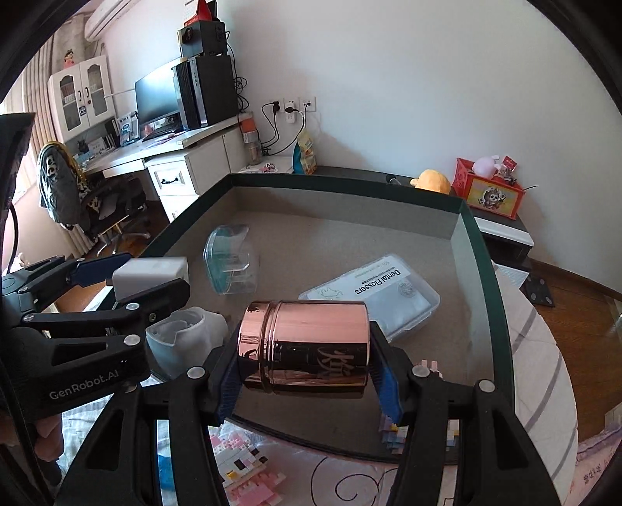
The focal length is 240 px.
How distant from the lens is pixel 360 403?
134 mm

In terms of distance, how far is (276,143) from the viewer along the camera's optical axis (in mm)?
1196

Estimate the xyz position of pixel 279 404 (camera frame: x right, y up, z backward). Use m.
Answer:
(-0.018, -0.089, -0.138)

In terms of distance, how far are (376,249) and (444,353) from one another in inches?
4.93

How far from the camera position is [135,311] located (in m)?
0.093

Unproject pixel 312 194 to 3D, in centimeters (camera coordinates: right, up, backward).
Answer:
(0.7, 8.2, -26.3)

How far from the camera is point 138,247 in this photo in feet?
5.032

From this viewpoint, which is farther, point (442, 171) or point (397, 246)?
point (442, 171)

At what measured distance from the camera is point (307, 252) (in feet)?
0.791

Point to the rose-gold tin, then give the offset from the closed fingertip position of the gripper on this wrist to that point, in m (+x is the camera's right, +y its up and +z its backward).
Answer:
(305, 346), offset (-0.001, 0.006, 0.042)

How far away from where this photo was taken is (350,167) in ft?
3.904

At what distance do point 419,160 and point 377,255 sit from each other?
107.5 centimetres

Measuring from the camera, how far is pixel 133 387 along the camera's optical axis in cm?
5.9

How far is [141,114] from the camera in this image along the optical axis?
109.6cm

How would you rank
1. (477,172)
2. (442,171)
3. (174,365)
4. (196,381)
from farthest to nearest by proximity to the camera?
(442,171) > (477,172) > (174,365) > (196,381)

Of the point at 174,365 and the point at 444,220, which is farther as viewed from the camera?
the point at 444,220

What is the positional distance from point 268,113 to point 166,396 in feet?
4.435

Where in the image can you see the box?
[482, 273]

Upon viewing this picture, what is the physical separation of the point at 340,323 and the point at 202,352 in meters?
0.085
